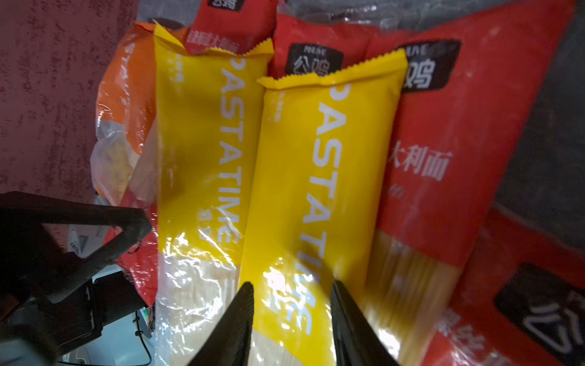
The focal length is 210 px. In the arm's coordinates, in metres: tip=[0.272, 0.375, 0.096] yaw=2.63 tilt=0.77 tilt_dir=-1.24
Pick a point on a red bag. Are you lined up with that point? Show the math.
Red bag: at (515, 317)
Spot straight below the gripper: (308, 278)
Error right in the picture ≈ 0.083 m
Error up in the picture ≈ -0.004 m
Picture right, in the arm's axes = (cos(yaw), sin(yaw)) = (cos(2.63), sin(2.63)) = (-0.872, 0.490)
Picture up, in the arm's axes = (-sin(yaw), cos(yaw)) = (-0.490, -0.872)
Move = error right × picture right + error up × picture up = 0.083 × (-0.872, 0.490) + (-0.004) × (-0.490, -0.872) = (-0.070, 0.044) m
Goal = tip + move = (0.272, 0.375) + (-0.070, 0.044) = (0.202, 0.419) m
Length of the move = √((-0.070)² + 0.044²) = 0.083 m
Lined up (within 0.02 m)? 0.083 ≥ 0.02, so no
